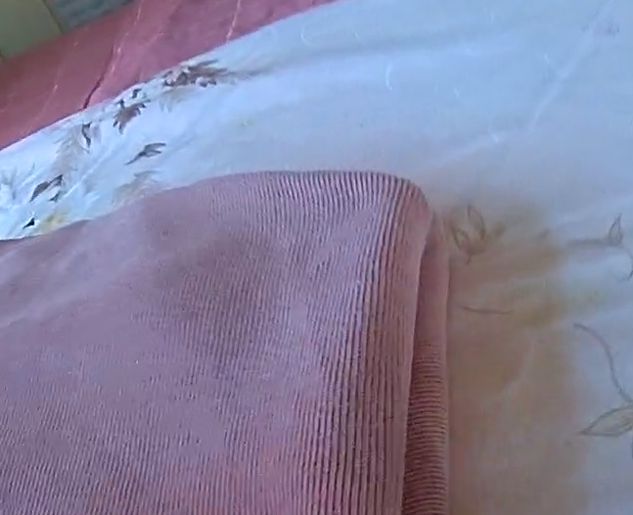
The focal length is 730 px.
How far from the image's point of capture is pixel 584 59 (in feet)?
0.957

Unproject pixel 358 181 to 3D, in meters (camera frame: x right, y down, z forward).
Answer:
(0.013, -0.024, 0.229)

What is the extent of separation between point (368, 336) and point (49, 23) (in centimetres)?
255.0

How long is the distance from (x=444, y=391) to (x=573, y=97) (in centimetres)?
14.8

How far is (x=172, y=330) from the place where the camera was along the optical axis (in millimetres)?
211

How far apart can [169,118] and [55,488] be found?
0.832 feet

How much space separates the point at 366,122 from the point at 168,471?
0.611ft

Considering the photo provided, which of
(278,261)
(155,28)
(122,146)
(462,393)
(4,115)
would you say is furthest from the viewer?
(4,115)

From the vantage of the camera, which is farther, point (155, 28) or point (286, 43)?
point (155, 28)

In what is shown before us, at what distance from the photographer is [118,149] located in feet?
1.300

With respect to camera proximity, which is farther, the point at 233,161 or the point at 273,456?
the point at 233,161

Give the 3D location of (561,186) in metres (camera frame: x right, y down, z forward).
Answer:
(0.083, -0.026, 0.239)

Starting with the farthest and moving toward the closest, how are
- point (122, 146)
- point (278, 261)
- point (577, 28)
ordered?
point (122, 146) > point (577, 28) > point (278, 261)

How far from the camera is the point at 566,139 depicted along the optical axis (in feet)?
0.839

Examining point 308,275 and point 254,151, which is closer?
point 308,275

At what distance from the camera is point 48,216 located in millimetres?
377

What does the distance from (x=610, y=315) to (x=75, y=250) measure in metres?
0.191

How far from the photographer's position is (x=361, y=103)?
0.327 m

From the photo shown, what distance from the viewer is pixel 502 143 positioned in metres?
0.268

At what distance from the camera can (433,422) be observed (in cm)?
18.0

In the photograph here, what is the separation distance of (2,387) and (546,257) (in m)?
0.177

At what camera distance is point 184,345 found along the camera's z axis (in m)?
0.205

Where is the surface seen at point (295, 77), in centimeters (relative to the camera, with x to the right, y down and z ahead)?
(-1.0, -9.3, 37.0)
